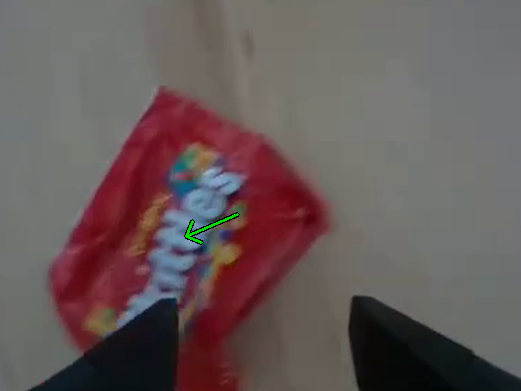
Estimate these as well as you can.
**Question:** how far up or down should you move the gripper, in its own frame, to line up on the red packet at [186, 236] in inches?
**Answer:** Up: 0.4 inches.

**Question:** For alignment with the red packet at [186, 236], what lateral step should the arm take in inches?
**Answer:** Left: 0.7 inches.

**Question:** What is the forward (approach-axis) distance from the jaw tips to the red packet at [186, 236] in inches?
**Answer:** 1.0 inches.

